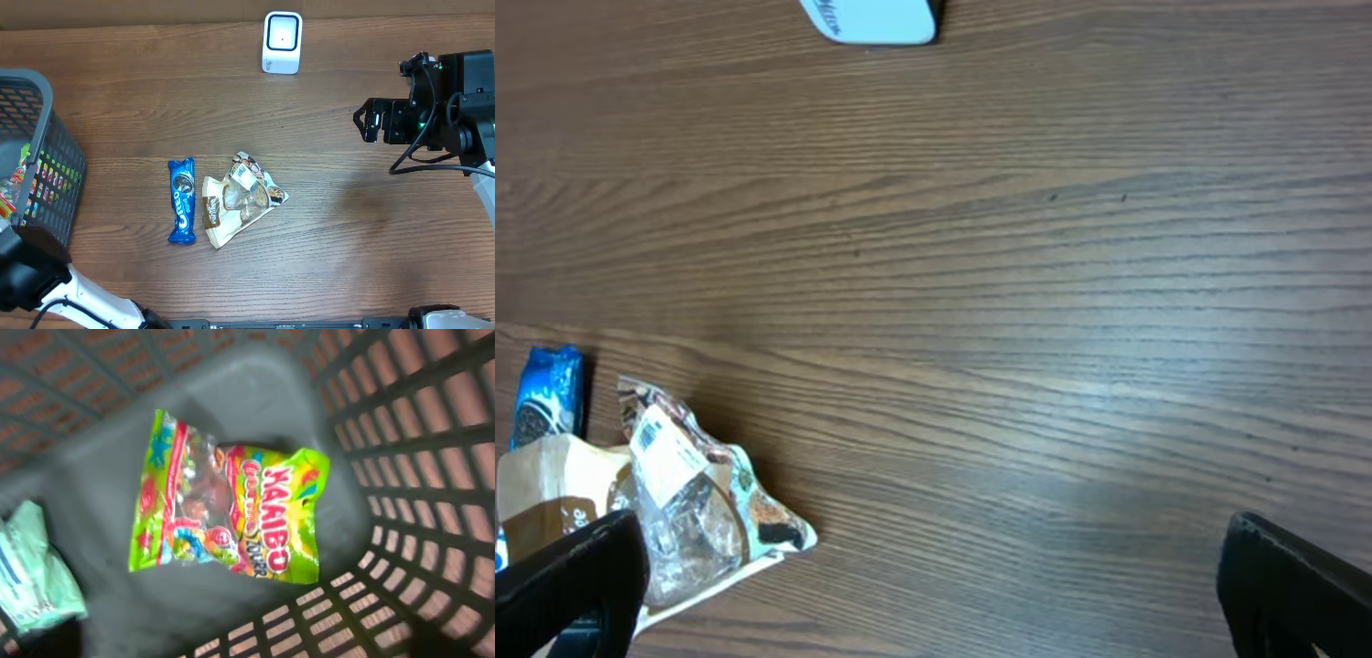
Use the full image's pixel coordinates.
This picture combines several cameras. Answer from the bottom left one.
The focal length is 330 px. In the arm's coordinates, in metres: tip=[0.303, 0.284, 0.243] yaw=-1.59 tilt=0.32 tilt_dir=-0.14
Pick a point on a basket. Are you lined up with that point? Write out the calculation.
Basket: at (444, 451)
Where the gripper would land: (229, 515)
Error right in the picture ~ 0.115 m
Error up in the picture ~ 0.057 m
Picture right, in the arm's axes = (cos(yaw), sin(yaw)) = (cos(-1.59), sin(-1.59)) = (-0.019, -1.000)
Picture up, in the arm's axes = (-sin(yaw), cos(yaw)) = (1.000, -0.019)
Move = error right * picture right + error up * picture up = 0.115 * (-0.019, -1.000) + 0.057 * (1.000, -0.019) = (0.055, -0.116) m
Target = tip + move = (0.303, 0.284) + (0.055, -0.116) = (0.358, 0.168) m
Length of the move = sqrt(0.055**2 + (-0.116)**2) = 0.128 m
Lined up (within 0.02 m)? 0.128 >= 0.02, so no
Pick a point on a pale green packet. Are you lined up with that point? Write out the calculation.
Pale green packet: at (23, 569)
Where the gripper would land: (229, 515)
Error right in the picture ~ -0.178 m
Error up in the picture ~ -0.043 m
Picture right, in the arm's axes = (cos(yaw), sin(yaw)) = (cos(-1.59), sin(-1.59)) = (-0.019, -1.000)
Picture up, in the arm's axes = (-sin(yaw), cos(yaw)) = (1.000, -0.019)
Move = error right * picture right + error up * picture up = -0.178 * (-0.019, -1.000) + (-0.043) * (1.000, -0.019) = (-0.040, 0.179) m
Target = tip + move = (0.303, 0.284) + (-0.040, 0.179) = (0.263, 0.463) m
Length of the move = sqrt((-0.040)**2 + 0.179**2) = 0.183 m
Lined up (within 0.02 m)? 0.183 >= 0.02, so no
